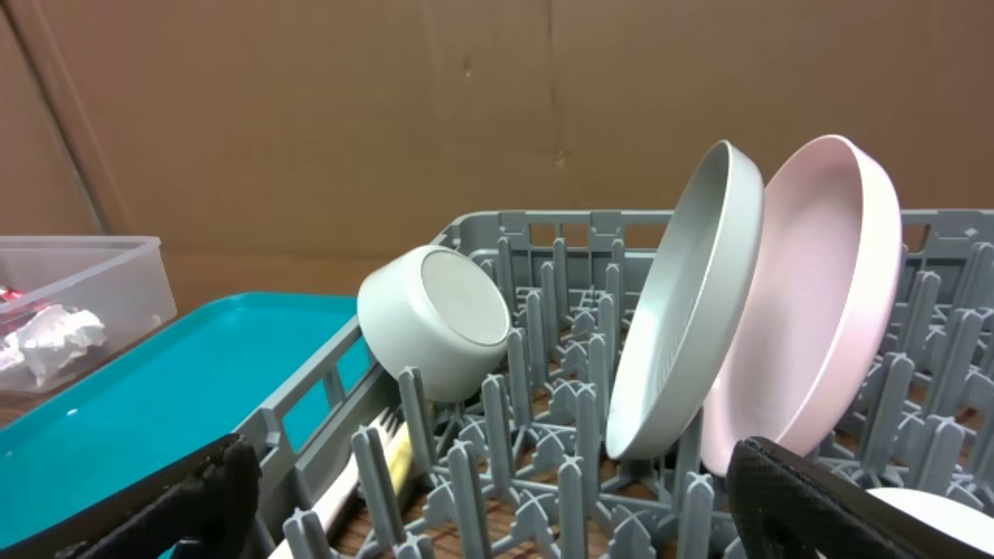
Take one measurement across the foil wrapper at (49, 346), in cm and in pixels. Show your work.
Actual size ≈ 5.6 cm
Opposite edges: (31, 319), (63, 366)
Size in the image = √((63 - 31)² + (366 - 319)²) = 57 px
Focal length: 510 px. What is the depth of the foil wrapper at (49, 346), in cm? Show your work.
Depth = focal length · actual size / size in the image = 510 · 5.6 / 57 = 50.1 cm
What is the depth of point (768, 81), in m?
0.49
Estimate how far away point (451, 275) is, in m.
0.36
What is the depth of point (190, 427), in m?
0.41
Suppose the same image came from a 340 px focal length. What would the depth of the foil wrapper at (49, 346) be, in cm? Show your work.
Depth = focal length · actual size / size in the image = 340 · 5.6 / 57 = 33.4 cm
